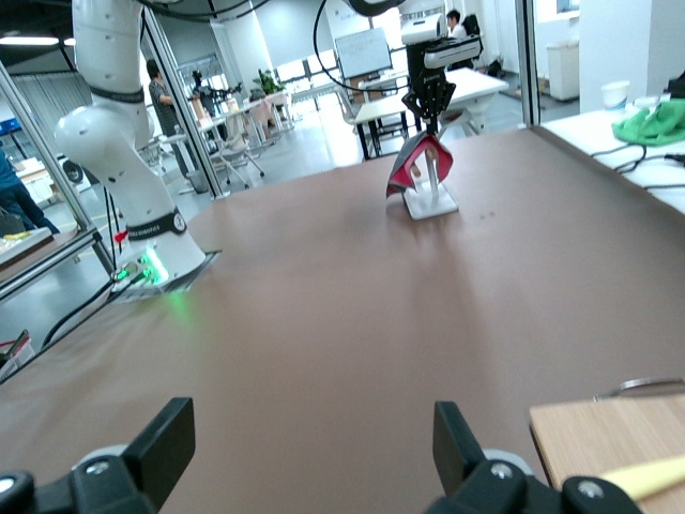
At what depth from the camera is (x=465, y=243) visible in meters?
0.768

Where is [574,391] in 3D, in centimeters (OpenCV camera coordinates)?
(23.5, 13.6, 42.2)

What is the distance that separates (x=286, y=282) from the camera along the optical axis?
818mm

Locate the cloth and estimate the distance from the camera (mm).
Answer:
(400,176), 921 mm

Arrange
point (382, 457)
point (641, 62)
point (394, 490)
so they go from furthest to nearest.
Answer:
point (641, 62), point (382, 457), point (394, 490)

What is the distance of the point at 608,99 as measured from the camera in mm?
1256

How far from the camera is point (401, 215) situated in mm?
969

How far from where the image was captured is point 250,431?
19.29 inches

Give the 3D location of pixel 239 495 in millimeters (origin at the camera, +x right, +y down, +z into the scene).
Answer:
(-107, 239, 415)

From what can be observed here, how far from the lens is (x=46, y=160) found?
1655 mm

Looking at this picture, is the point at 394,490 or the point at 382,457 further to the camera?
the point at 382,457

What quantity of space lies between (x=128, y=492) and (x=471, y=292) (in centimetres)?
58.2

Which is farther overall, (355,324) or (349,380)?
(355,324)

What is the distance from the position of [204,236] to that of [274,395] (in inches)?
31.65

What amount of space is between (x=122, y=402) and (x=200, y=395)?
13.1cm

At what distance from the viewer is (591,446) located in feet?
1.181

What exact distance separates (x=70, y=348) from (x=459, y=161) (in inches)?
42.81

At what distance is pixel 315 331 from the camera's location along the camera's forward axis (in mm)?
639
